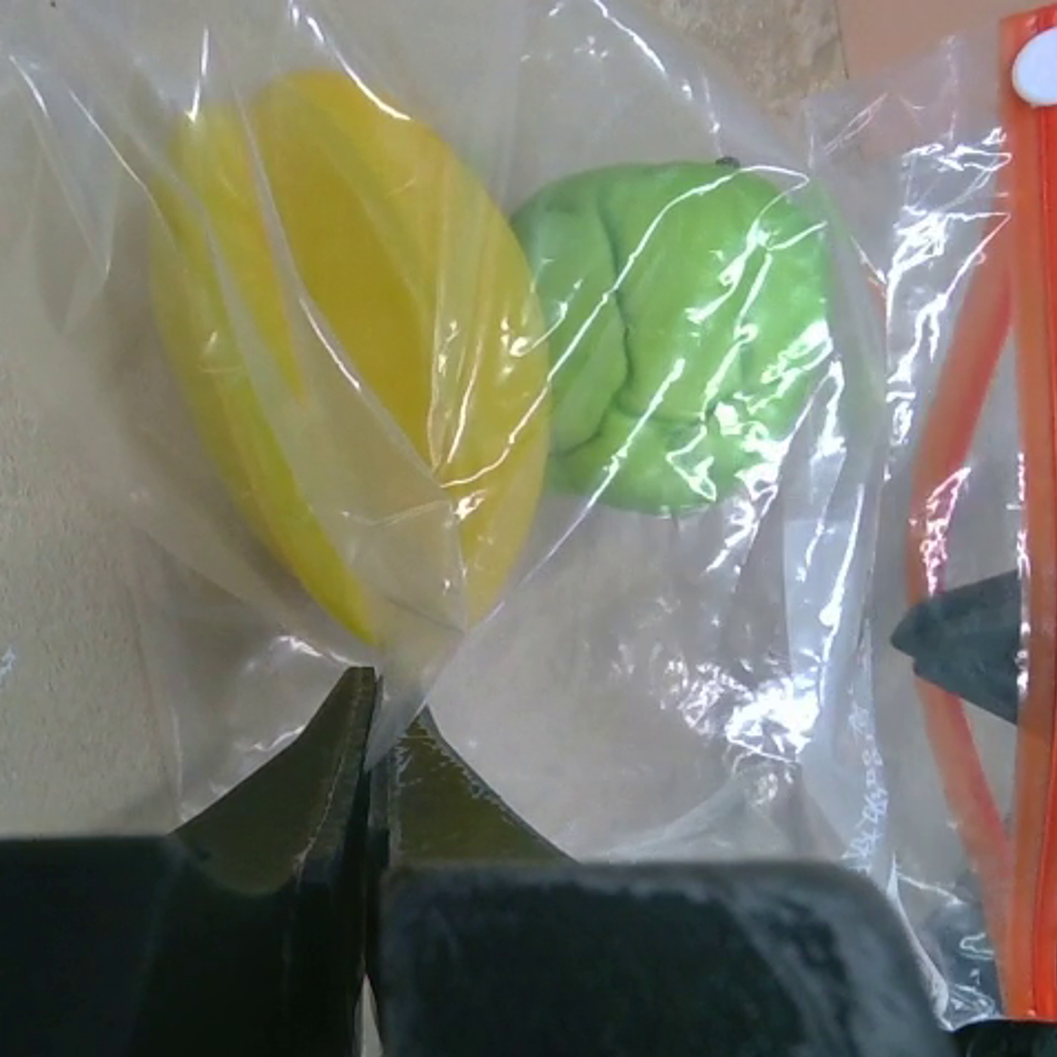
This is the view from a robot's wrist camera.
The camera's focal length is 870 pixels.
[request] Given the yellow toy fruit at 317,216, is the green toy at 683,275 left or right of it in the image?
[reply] right
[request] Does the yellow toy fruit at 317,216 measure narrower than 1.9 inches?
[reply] no
